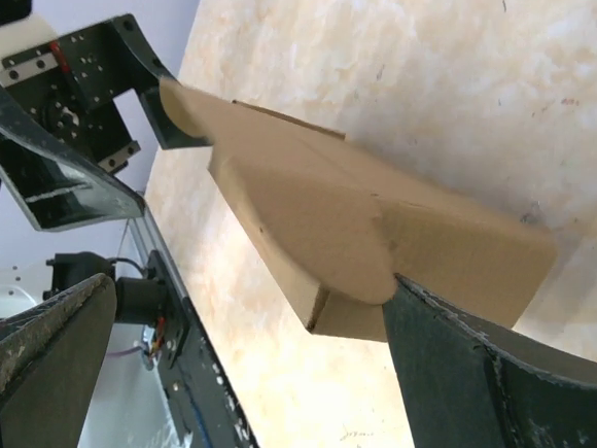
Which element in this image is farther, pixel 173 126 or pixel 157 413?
pixel 157 413

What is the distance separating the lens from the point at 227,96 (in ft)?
1.78

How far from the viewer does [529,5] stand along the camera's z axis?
0.23 m

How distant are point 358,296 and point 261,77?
0.39 metres

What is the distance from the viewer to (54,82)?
0.936 feet

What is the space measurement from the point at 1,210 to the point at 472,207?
0.79 meters

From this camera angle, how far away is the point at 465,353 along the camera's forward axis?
0.307 feet

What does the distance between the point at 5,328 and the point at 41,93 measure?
0.24 m

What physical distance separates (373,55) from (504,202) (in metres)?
0.16

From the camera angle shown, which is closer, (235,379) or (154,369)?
(235,379)

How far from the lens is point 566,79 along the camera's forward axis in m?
0.22

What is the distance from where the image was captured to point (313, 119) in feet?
1.25

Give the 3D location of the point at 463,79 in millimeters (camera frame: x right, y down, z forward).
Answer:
(94, -83, 262)

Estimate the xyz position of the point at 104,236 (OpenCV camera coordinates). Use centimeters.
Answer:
(-38.2, 2.4, 84.4)

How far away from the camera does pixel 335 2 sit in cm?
38.1

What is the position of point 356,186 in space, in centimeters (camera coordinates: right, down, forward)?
(2.0, -1.3, 16.0)

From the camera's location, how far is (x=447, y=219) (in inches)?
6.59

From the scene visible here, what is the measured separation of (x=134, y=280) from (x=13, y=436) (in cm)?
52.4

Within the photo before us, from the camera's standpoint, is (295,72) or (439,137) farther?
(295,72)

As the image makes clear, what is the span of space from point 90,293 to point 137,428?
1.917ft

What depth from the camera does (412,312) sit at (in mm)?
125

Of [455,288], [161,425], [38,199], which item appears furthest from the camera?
[161,425]

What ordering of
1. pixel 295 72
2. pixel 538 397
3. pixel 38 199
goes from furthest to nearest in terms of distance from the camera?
pixel 295 72 > pixel 38 199 > pixel 538 397
